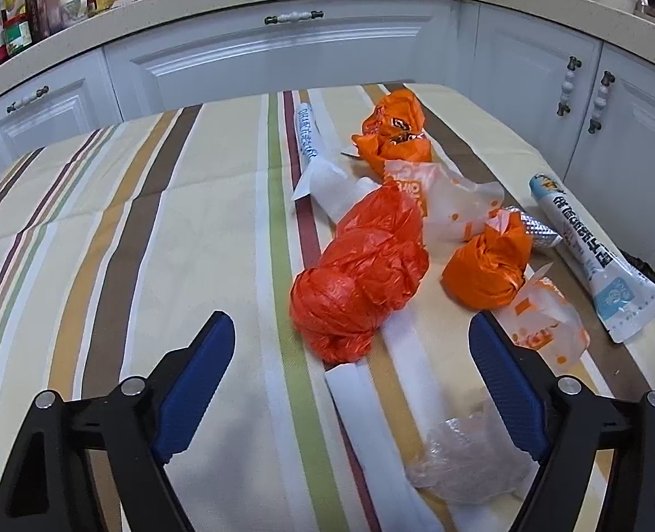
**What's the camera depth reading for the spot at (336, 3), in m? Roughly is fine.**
0.54

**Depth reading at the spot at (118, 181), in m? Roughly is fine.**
0.30

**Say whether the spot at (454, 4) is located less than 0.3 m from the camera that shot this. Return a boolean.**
false

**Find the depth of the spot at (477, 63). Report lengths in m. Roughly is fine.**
0.65

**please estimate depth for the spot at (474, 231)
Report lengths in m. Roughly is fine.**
0.19

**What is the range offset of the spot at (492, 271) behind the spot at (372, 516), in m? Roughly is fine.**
0.04

